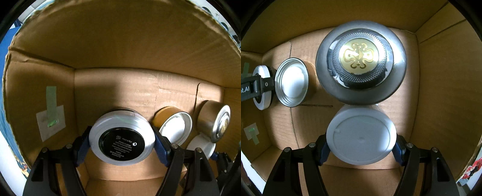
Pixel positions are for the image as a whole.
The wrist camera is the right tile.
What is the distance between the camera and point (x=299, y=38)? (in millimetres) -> About 91 millimetres.
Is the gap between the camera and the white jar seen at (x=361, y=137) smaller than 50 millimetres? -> No.
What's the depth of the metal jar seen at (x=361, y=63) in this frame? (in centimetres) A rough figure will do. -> About 5 centimetres.
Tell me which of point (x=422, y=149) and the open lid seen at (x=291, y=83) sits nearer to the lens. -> Point (x=422, y=149).
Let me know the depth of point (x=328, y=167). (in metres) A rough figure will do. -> About 0.14 metres.
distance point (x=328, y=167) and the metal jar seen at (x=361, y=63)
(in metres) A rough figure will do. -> About 0.18 metres.
